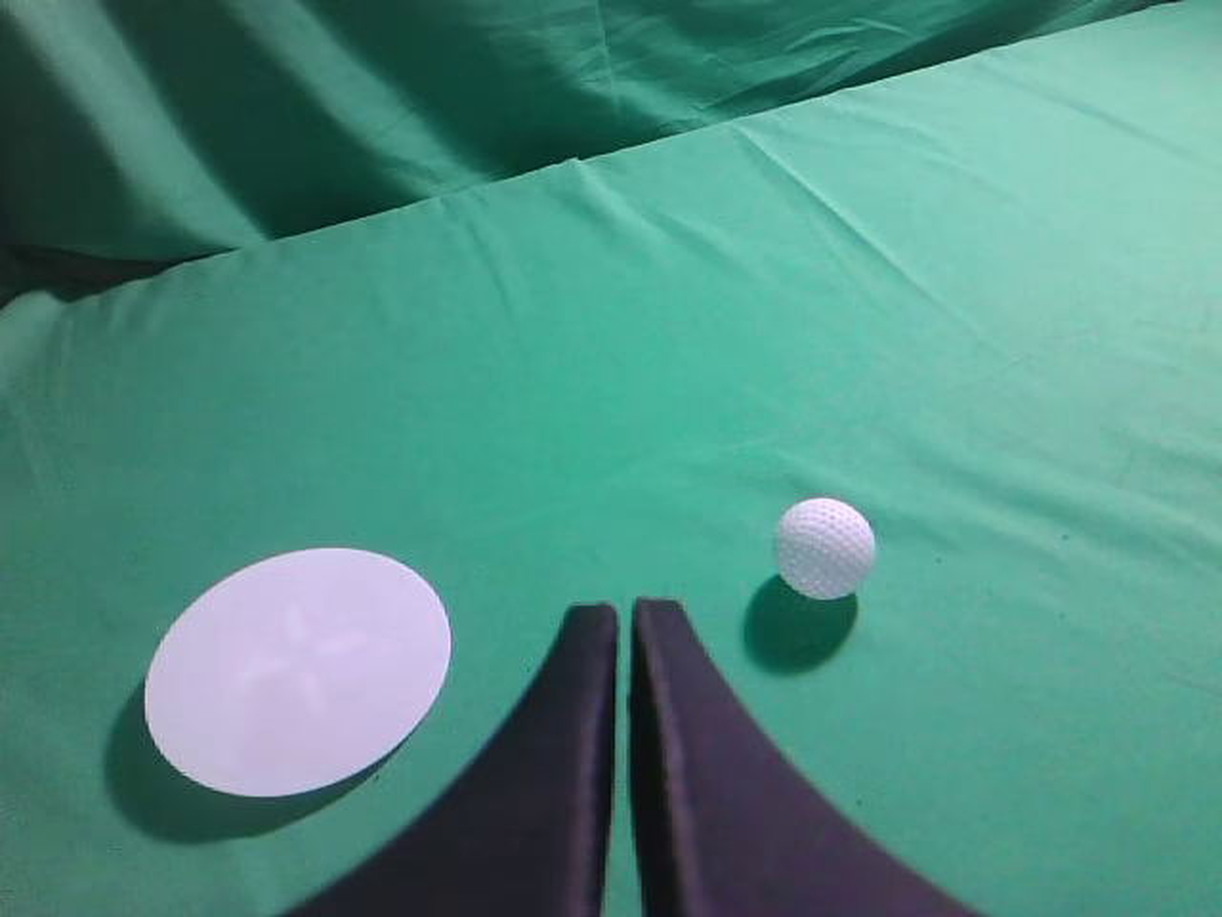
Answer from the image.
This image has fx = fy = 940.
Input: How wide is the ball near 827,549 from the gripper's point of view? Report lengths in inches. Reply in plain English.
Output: Edge to edge, the ball near 827,549 spans 1.5 in.
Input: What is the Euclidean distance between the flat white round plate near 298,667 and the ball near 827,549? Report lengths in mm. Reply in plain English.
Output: The segment joining the flat white round plate near 298,667 and the ball near 827,549 has a length of 219 mm.
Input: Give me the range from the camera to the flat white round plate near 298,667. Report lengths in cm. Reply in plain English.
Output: The camera is separated from the flat white round plate near 298,667 by 38.7 cm.
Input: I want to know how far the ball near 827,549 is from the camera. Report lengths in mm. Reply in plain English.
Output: The camera is separated from the ball near 827,549 by 361 mm.
